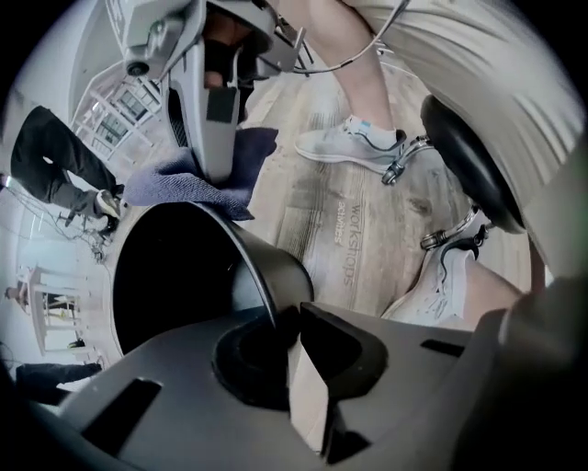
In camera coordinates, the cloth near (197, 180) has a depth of 3.3 inches.
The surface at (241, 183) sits 5.0 inches from the camera.
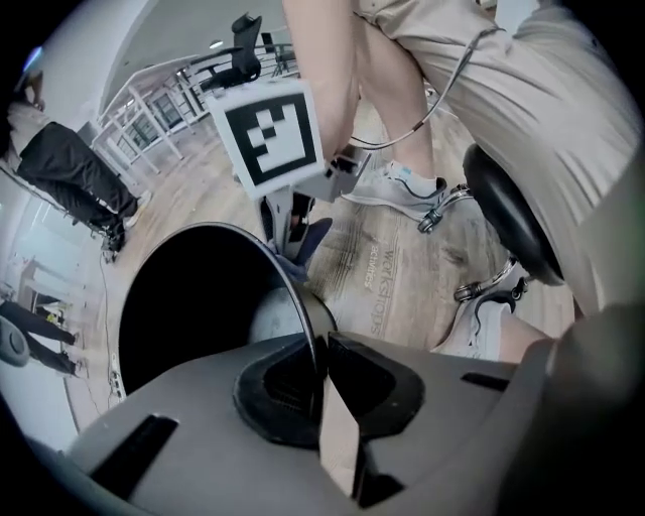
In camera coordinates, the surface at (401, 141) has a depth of 9.9 inches.
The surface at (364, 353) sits 2.8 inches from the camera.
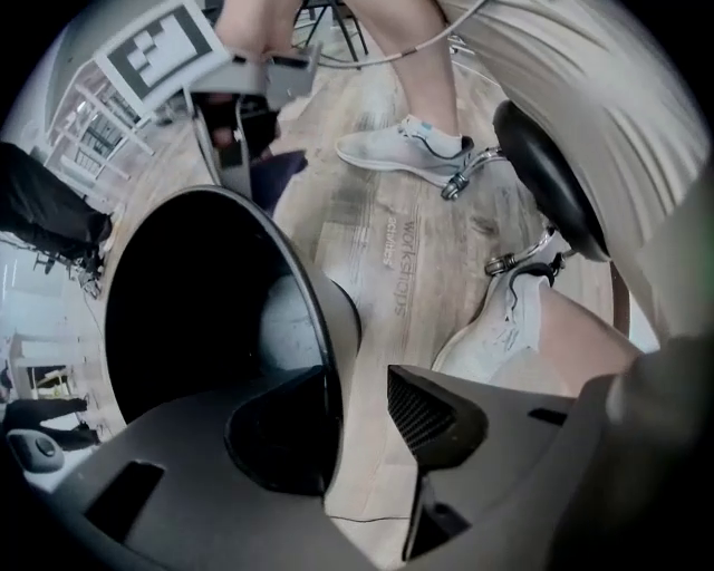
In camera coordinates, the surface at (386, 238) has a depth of 12.8 inches.
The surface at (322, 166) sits 14.0 inches from the camera.
